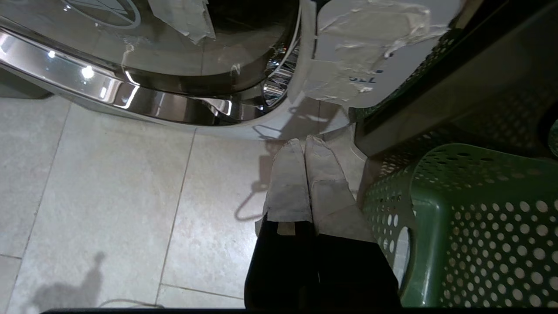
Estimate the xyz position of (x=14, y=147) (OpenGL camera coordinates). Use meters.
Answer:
(-0.701, 0.029, -0.726)

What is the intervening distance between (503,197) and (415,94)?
33.2 cm

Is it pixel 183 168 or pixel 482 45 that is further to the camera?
pixel 183 168

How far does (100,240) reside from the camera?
69.4cm

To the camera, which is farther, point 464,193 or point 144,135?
point 144,135

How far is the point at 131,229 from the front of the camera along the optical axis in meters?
0.700

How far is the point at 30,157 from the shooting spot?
0.723 metres

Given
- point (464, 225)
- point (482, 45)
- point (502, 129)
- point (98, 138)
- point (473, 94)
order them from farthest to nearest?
point (98, 138) → point (464, 225) → point (502, 129) → point (473, 94) → point (482, 45)

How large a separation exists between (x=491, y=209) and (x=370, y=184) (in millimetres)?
257

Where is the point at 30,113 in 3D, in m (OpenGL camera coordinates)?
(-0.672, 0.120, -0.742)

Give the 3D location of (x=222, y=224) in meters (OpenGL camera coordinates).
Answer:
(-0.145, -0.168, -0.706)

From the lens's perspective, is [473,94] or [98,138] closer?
[473,94]

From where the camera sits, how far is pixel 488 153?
1.436 ft

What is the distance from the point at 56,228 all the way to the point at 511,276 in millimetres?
1005

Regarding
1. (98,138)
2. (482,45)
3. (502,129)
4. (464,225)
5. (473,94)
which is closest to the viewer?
(482,45)

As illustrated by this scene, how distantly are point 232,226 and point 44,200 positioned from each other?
0.488 meters

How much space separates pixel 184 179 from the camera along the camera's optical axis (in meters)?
0.723

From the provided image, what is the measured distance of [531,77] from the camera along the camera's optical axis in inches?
10.49

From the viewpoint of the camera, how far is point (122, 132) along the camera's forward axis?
739 mm

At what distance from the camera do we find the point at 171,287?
2.227ft

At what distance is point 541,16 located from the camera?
8.45 inches

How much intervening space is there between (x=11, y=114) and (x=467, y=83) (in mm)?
1030

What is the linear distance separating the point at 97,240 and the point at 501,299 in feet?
2.913
